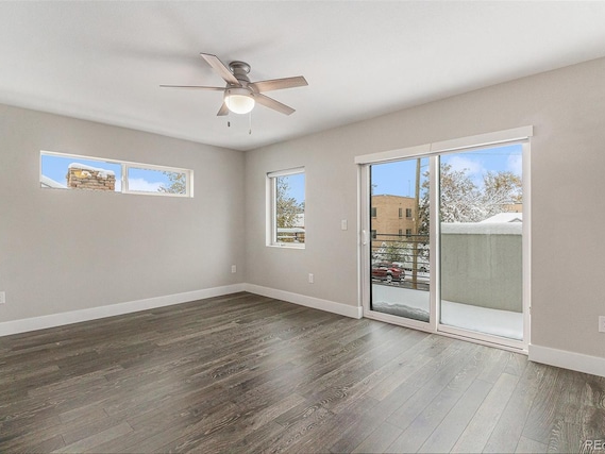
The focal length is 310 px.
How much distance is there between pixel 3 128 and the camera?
353 centimetres

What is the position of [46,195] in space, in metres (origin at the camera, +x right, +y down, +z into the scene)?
(-2.99, -0.37, 3.78)

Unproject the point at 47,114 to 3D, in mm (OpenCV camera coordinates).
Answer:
(-2980, -1319, 3785)

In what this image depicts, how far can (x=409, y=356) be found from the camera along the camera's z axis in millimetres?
2791

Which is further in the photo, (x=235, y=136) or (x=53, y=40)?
(x=235, y=136)

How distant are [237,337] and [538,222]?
3.08 m

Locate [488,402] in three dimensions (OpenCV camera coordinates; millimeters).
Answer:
(1246, 1173, 2056)

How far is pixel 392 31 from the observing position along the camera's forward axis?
2.11 meters

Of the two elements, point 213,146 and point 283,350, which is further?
point 213,146

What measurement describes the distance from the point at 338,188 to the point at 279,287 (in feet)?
6.37

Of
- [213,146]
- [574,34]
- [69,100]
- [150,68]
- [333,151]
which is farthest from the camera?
[213,146]

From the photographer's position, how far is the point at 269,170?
5.24 meters

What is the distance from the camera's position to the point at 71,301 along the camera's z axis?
3.97 metres

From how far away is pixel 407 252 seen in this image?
144 inches

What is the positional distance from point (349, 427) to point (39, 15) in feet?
10.4

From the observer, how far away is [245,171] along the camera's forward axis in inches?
225

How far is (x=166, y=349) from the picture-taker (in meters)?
3.09

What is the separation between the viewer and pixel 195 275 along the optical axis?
5094 mm

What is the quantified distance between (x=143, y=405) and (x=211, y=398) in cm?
43

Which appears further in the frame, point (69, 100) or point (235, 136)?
point (235, 136)

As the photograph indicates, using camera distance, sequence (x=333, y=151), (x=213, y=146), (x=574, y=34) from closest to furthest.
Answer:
(x=574, y=34)
(x=333, y=151)
(x=213, y=146)

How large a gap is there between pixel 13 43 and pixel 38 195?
6.42 ft

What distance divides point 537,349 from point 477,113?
2.21 meters
